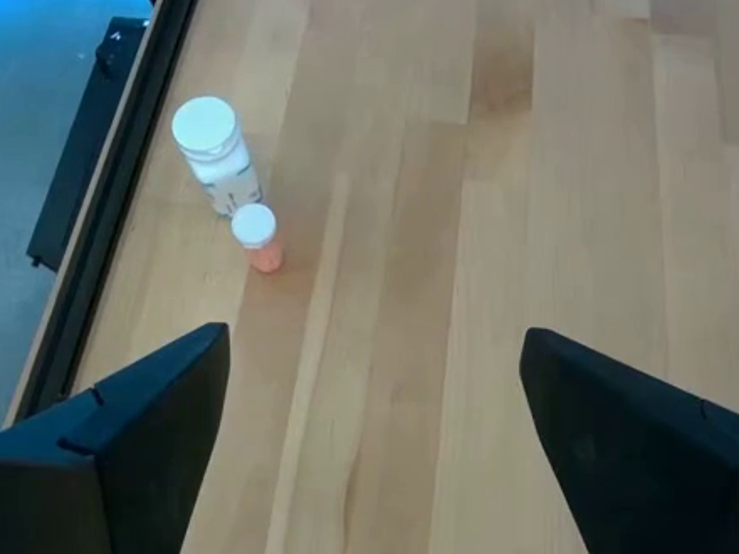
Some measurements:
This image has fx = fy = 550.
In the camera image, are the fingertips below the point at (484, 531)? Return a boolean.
False.
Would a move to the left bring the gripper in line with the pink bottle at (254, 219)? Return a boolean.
True
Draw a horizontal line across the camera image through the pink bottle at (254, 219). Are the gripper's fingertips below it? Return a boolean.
True.
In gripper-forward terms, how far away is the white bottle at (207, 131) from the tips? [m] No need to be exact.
The forward offset of the white bottle at (207, 131) from the gripper's fingertips along the approach axis is 0.24 m.
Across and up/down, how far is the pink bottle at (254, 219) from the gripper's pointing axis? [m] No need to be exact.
The alignment correction needed for the pink bottle at (254, 219) in the end effector's frame is 0.06 m left and 0.04 m down.
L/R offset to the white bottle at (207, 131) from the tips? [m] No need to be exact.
The TCP must translate sideways to align with the white bottle at (207, 131), by 0.08 m left.
